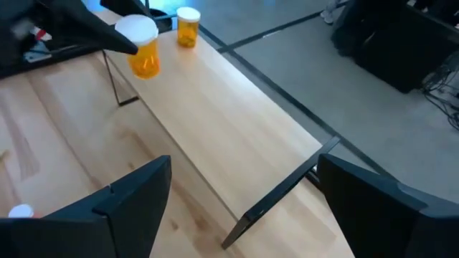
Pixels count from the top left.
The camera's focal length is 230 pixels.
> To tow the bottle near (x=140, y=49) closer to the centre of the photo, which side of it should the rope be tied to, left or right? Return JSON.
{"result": "right"}
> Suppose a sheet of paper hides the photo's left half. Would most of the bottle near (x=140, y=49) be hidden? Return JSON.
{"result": "yes"}
